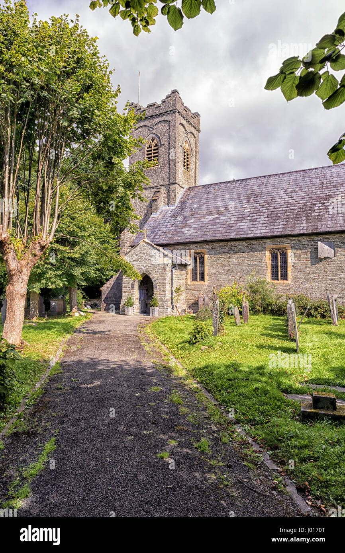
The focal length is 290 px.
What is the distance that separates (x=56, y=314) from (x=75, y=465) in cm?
2136

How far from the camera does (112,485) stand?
326 centimetres

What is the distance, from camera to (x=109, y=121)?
381 inches

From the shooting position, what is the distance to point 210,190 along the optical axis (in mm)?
25328

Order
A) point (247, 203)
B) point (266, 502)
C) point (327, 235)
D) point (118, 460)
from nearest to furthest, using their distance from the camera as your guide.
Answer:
point (266, 502) < point (118, 460) < point (327, 235) < point (247, 203)

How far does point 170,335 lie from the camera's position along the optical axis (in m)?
12.6

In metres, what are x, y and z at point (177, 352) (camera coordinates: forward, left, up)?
(9.93, -0.19, -2.63)

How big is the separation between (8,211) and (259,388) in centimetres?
896

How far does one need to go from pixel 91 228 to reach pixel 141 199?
312 inches

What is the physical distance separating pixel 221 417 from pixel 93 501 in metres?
2.75

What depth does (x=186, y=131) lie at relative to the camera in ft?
101

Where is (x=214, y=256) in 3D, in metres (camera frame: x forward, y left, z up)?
(21.09, -3.12, 1.48)

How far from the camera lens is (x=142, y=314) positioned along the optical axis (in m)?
21.9

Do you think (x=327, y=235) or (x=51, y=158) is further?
(x=327, y=235)

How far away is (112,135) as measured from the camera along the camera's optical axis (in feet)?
32.3

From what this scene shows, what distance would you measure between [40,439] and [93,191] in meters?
9.76

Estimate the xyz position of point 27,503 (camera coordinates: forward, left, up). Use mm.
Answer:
(2986, 1509, -2369)

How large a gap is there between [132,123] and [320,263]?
45.3 ft

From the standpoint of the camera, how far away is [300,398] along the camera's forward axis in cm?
565

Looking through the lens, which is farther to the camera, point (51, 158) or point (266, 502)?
point (51, 158)

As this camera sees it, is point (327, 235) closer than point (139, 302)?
Yes

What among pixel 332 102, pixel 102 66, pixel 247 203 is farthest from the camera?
pixel 247 203

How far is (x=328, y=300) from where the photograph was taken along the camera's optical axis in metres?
15.6
